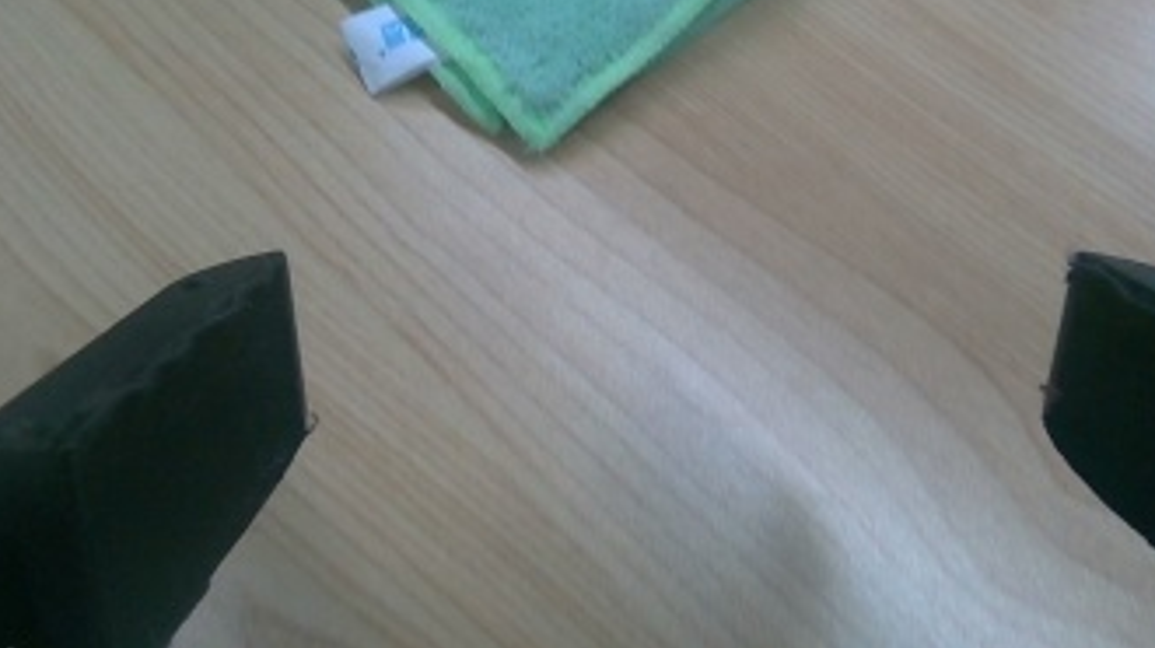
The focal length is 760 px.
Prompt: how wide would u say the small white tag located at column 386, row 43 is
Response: 0.8 inches

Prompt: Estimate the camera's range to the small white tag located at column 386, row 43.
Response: 7.4 inches

